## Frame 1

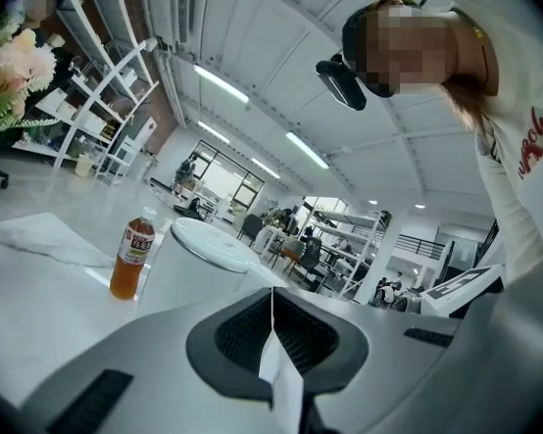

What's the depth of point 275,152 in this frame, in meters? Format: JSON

{"value_m": 4.55}

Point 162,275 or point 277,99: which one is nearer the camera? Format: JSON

{"value": "point 162,275"}

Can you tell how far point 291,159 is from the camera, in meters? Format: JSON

{"value_m": 4.48}

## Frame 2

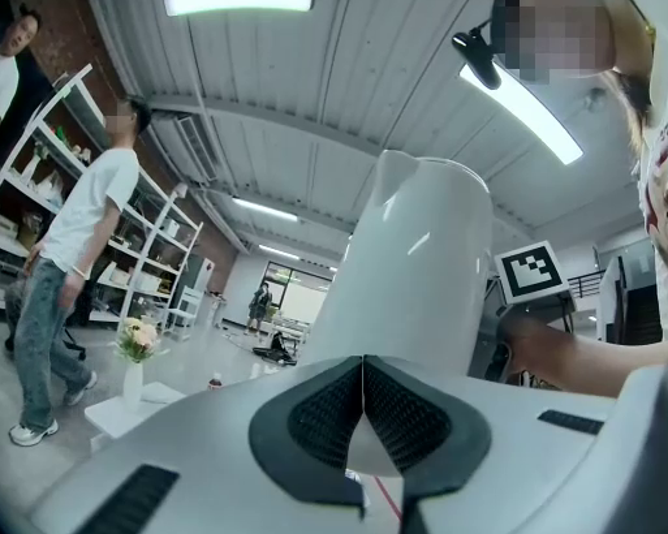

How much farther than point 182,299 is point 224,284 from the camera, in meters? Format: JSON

{"value_m": 3.07}

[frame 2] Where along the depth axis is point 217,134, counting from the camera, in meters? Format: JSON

{"value_m": 2.39}

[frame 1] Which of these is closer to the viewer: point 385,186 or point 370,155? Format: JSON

{"value": "point 370,155"}

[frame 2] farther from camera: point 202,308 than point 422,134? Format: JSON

{"value": true}

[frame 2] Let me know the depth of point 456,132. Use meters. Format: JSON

{"value_m": 1.47}

